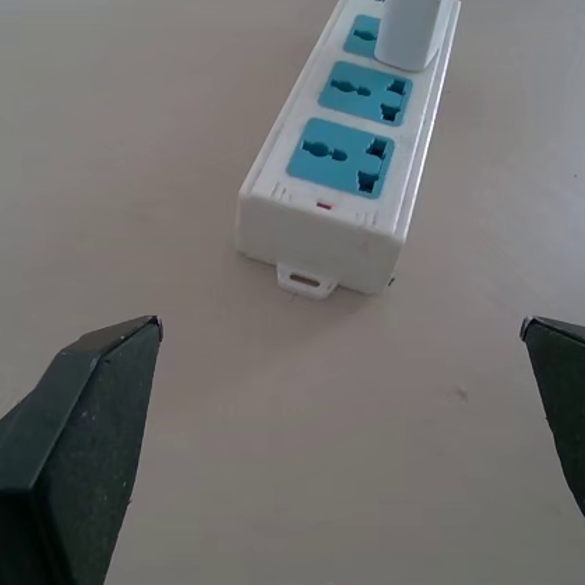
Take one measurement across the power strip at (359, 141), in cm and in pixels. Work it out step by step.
Physical span ≈ 5.6 cm
Edges: (279, 113), (424, 164)
Span in pixels = sqrt((424 - 279)^2 + (164 - 113)^2) = 154 px
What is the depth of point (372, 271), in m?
0.192
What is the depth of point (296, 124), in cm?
19.9
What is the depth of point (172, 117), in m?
0.250
